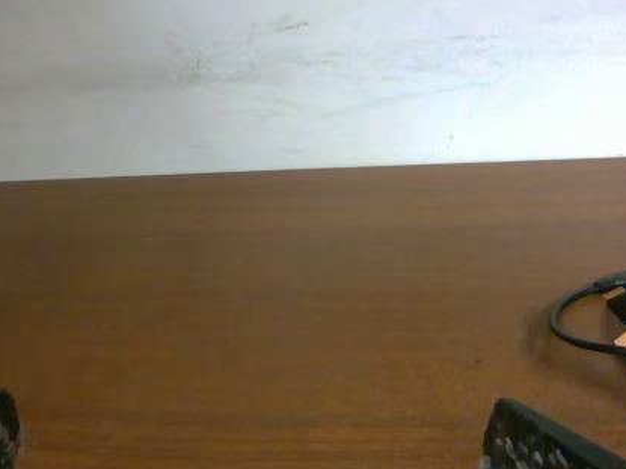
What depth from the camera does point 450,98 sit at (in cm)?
59.1

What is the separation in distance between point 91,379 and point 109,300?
9.3 centimetres

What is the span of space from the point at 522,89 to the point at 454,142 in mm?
91

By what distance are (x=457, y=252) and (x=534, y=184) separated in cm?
17.8

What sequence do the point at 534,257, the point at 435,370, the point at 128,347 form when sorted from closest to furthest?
the point at 435,370, the point at 128,347, the point at 534,257

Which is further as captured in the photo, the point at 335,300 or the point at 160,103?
the point at 160,103

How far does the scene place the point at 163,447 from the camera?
0.284m

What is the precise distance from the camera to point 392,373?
1.089 ft

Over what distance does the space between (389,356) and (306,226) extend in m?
0.197

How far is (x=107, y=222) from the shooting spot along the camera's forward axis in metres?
0.538

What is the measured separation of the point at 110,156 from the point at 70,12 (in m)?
0.177

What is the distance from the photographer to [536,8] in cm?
54.0

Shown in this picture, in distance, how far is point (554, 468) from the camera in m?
0.078

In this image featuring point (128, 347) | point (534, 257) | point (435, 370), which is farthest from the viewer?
point (534, 257)

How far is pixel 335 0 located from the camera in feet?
1.765

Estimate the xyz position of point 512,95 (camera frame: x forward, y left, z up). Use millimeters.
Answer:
(588, -226, 158)

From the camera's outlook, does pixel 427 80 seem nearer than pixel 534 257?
No

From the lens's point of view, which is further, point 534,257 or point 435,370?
point 534,257

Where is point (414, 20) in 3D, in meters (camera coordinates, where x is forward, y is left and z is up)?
(0.548, -0.108, 0.231)

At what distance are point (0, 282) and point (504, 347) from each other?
1.450 feet

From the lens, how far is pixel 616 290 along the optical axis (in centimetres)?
39.8

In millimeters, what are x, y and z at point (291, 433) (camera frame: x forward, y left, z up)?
(292, 13, -120)

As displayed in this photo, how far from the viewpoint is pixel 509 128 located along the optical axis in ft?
1.995
